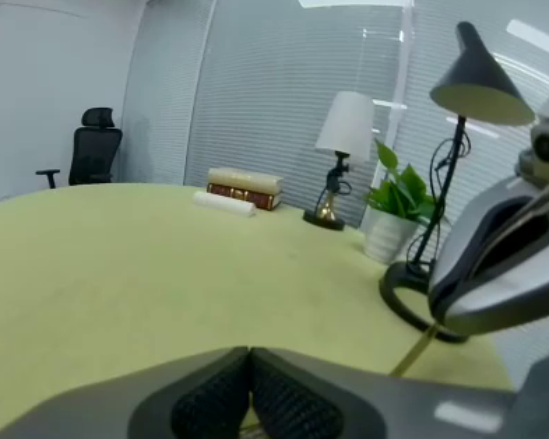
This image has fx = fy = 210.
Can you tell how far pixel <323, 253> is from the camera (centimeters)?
38.1 cm
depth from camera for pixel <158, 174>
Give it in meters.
1.399 m
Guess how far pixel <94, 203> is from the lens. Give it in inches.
14.5 in
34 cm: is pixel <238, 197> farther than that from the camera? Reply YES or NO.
YES
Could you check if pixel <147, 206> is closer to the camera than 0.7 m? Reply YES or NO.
YES
